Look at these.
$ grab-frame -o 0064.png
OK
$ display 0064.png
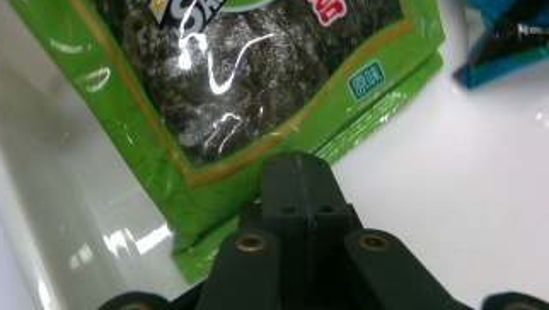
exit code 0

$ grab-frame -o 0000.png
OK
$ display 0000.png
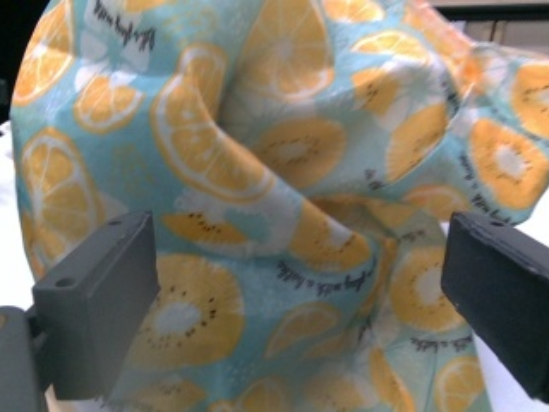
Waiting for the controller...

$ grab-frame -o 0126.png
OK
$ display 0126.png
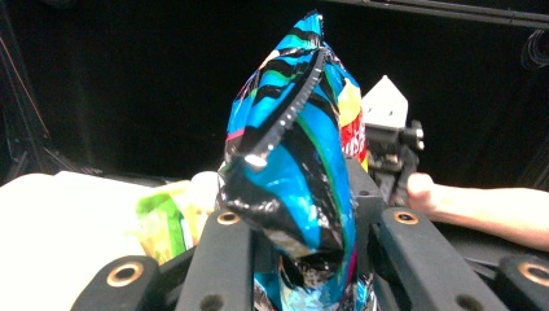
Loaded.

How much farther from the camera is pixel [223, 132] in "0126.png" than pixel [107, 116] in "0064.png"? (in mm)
1167 mm
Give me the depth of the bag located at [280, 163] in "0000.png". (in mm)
172 mm
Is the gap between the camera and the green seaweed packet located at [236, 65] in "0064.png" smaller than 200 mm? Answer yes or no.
Yes
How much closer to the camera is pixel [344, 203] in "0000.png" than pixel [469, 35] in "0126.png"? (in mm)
774 mm
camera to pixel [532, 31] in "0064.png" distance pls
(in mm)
123 mm
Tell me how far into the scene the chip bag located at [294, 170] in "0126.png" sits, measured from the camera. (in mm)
67 mm
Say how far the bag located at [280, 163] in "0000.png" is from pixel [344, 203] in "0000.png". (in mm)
38 mm
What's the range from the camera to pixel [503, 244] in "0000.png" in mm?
83 mm
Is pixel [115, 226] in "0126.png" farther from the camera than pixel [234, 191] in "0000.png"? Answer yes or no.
Yes
